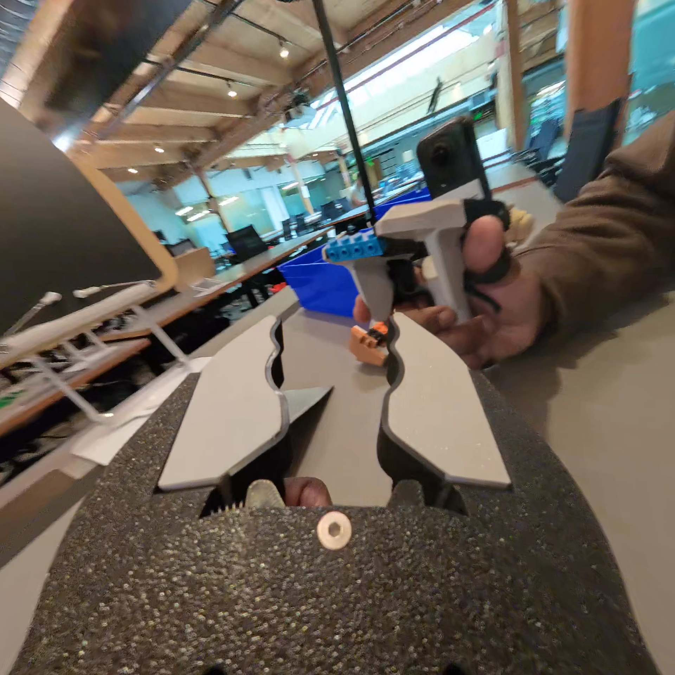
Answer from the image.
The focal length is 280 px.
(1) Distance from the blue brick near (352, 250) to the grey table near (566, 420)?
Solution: 7.4 in
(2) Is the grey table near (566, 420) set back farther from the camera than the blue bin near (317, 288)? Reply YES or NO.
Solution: NO
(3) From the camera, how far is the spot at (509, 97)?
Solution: 183.5 in
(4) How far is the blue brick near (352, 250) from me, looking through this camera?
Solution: 6.0 in
